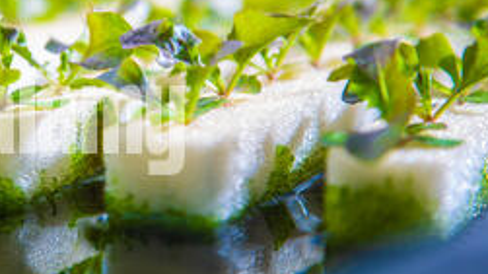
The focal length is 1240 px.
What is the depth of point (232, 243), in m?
0.24
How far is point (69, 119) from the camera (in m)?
0.27
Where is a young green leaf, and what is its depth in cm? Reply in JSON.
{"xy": [166, 41], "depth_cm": 25.8}
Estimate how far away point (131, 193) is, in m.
0.25
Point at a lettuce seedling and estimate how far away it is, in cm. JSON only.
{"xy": [383, 96], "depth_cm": 23.8}
